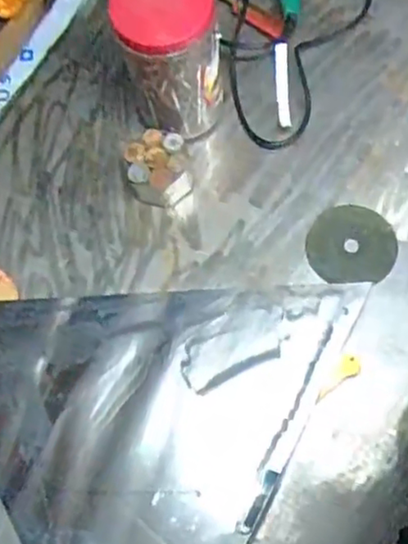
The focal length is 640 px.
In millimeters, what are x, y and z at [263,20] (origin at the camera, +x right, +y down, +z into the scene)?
(75, -315, 814)

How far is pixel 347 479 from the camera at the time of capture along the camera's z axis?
0.62 m

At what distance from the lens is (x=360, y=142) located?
745 mm

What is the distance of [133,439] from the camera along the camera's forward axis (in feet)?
1.91

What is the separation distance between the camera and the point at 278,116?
0.76m

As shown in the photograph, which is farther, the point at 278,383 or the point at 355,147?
the point at 355,147

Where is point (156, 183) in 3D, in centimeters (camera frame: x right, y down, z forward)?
(-5.2, -9.8, 71.3)

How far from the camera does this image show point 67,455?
0.59 m

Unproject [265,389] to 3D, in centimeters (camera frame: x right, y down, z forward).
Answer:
(5.8, 11.0, 59.0)

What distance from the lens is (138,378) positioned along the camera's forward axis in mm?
601

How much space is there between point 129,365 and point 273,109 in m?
0.36

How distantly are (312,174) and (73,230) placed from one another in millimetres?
283

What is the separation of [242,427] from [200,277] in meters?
0.19

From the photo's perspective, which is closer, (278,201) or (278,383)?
(278,383)

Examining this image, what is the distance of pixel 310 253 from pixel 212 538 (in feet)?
1.03

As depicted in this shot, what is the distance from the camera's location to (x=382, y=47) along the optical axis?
2.626ft

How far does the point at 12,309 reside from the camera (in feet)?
2.11

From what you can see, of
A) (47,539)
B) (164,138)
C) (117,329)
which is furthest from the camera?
(164,138)

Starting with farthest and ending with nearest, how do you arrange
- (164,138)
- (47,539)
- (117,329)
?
(164,138), (117,329), (47,539)

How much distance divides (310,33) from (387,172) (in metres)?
0.22

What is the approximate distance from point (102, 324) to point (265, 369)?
16.4cm

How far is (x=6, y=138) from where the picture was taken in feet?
2.59

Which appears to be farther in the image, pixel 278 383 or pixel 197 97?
pixel 197 97
